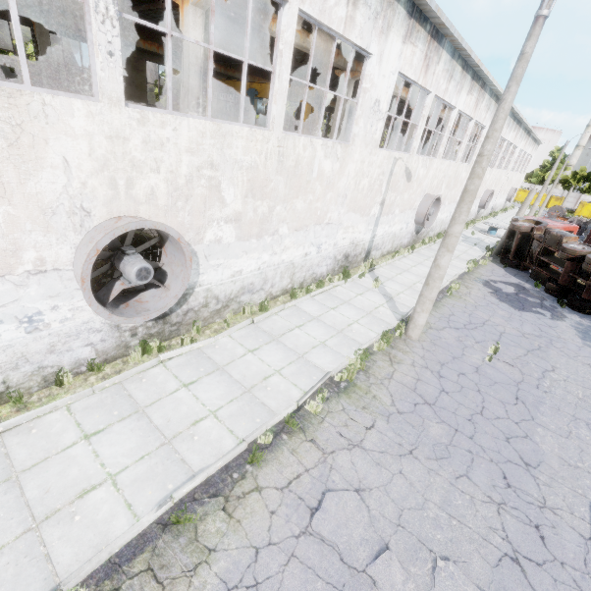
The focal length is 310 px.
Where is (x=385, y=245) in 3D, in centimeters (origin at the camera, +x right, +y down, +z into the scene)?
(501, -278, 1747)

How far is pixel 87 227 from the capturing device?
5.83 m

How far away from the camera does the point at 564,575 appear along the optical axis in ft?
16.6

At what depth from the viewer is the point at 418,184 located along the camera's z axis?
1741cm

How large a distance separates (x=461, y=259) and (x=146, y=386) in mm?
19618

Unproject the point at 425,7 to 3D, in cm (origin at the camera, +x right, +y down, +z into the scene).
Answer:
(442, -980, 1057)

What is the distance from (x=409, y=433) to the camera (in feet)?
23.1

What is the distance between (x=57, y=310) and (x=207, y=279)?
3.44 m

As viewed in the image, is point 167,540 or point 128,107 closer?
point 167,540

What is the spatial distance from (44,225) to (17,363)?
2.72 m

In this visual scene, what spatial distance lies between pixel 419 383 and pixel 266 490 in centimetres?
512

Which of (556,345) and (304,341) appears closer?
(304,341)

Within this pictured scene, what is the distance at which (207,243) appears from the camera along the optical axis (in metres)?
8.10

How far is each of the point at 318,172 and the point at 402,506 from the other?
916 cm

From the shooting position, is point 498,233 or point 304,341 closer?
point 304,341

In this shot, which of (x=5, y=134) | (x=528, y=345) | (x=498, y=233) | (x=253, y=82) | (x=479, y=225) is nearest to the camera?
(x=5, y=134)

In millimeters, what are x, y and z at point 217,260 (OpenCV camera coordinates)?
(-2134, -960, 8585)

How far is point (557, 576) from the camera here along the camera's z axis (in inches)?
198

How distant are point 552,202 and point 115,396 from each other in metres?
77.9

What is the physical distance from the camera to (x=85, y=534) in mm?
4492

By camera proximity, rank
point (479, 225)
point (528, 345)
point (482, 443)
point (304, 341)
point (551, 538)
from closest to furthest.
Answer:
1. point (551, 538)
2. point (482, 443)
3. point (304, 341)
4. point (528, 345)
5. point (479, 225)

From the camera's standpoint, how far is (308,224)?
11.1m

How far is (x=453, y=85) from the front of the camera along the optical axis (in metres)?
15.4
